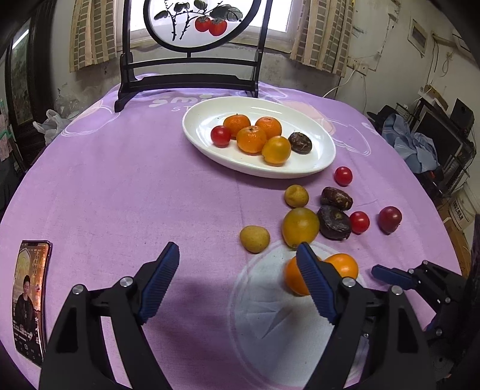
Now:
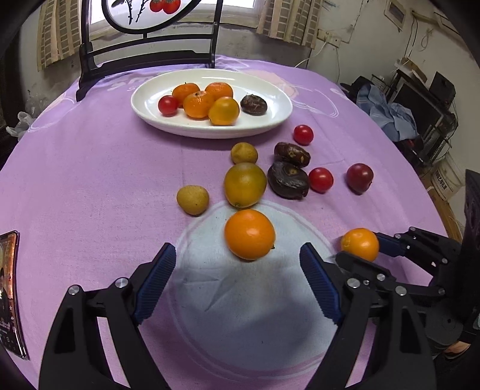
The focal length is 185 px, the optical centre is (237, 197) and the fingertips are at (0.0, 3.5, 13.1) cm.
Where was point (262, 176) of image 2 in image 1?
[316, 222]
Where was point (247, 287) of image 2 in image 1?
[297, 317]
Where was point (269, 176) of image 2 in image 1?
[318, 219]
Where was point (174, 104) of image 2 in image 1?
[227, 135]
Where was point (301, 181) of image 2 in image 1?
[346, 225]
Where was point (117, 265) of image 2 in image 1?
[175, 295]
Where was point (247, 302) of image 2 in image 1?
[297, 330]
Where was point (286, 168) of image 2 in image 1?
[333, 212]
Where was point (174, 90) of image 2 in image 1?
[225, 120]
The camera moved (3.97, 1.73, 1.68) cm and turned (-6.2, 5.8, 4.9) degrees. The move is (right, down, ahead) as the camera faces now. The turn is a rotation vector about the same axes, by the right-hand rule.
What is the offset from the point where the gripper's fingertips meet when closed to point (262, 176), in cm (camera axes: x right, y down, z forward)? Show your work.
Same point in image 1: (316, 222)
Lens distortion: too large to triangulate
Estimated depth ≈ 16.0 cm
Right of the camera = (x - centre x) · depth / focal length = (262 - 237) · 16.0 / 185 = 2.2 cm
Down from the camera = (y - centre y) · depth / focal length = (176 - 197) · 16.0 / 185 = -1.8 cm
From the fingertips = (right, down, depth) - fingertips = (2.2, -1.8, 16.0) - (0.0, 3.5, 13.1) = (2.2, -5.3, 2.9) cm
Is that point where the fingertips would close? no
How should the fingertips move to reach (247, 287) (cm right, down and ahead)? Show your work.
Same point in image 1: (297, 317)
Lens distortion: too large to triangulate
Estimated depth ≈ 13.0 cm
Right of the camera ≈ 0.8 cm
Down from the camera ≈ 6.9 cm
From the fingertips = (right, down, depth) - fingertips = (0.8, 6.9, 13.0) - (0.0, 3.5, 13.1) = (0.8, 3.4, -0.1) cm
Is that point where the fingertips would close? no
